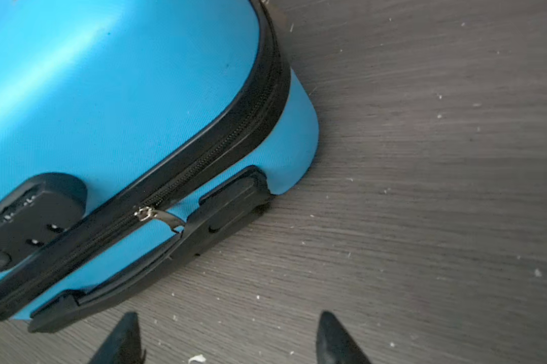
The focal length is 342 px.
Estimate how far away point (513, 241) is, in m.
0.182
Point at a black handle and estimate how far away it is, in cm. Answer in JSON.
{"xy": [153, 263], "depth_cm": 23.3}
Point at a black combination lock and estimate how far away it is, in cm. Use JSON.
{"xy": [17, 220], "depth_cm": 16.8}
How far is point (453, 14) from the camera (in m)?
0.254
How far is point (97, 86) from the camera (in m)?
0.146
